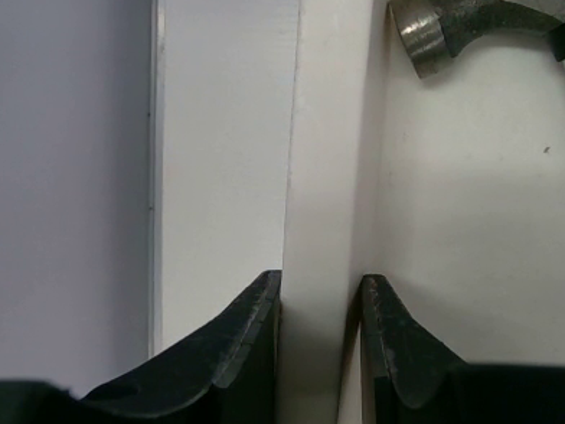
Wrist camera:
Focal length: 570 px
Compute the norm of the vector from the surface at column 437, row 131 to the white plastic cabinet @ column 325, row 82. (Unit: metres) Answer: Between the surface at column 437, row 131 and the white plastic cabinet @ column 325, row 82, the distance is 0.041 m.
If you measured from the camera, would the white plastic cabinet @ column 325, row 82 or the surface at column 437, row 131 be closer? Answer: Comparing the white plastic cabinet @ column 325, row 82 with the surface at column 437, row 131, the nearer to the camera is the white plastic cabinet @ column 325, row 82.
If I'm looking through this camera, how far away is the surface at column 339, row 146? (Unit: metres) Answer: The distance between the lens and the surface at column 339, row 146 is 0.109 m.
I want to know how far the surface at column 120, row 5 is from the camera. (Unit: metres) Answer: The surface at column 120, row 5 appears at a camera distance of 0.416 m.
What's the range from the camera to the surface at column 231, row 418? (Unit: metres) Answer: The camera depth at the surface at column 231, row 418 is 0.082 m.
Depth to the surface at column 54, row 72, please. (Unit: metres) Answer: In camera coordinates, the surface at column 54, row 72 has a depth of 0.366 m.
Is the surface at column 312, row 267 out past 0.05 m from the camera? Answer yes or no. Answer: Yes
